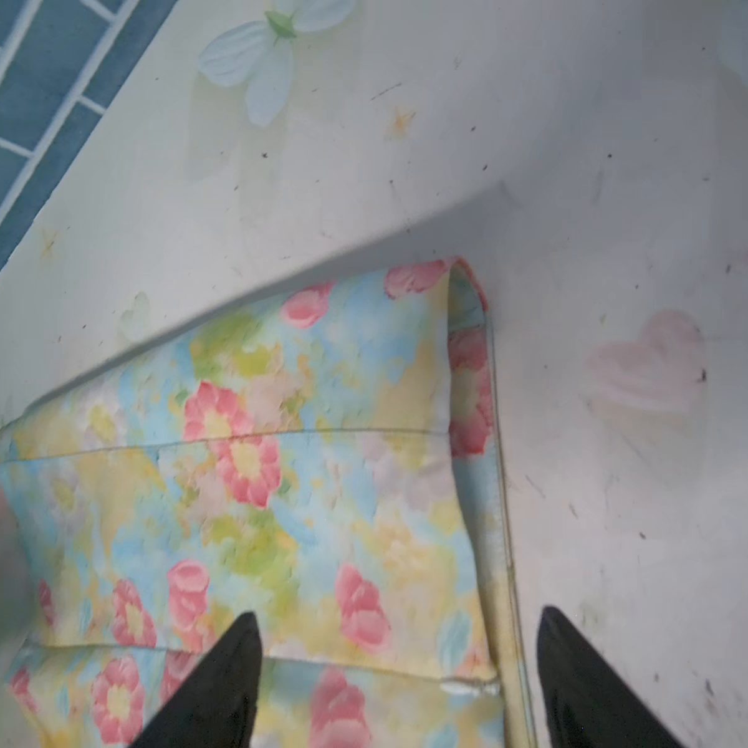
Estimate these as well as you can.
1. which way to nudge the arm for the pastel flowered skirt at pixel (268, 471), left or right
Return JSON.
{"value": "left"}
2. Does the TCP fall short of the pastel flowered skirt at pixel (268, 471) after 20 centimetres along its heading? Return JSON.
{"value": false}
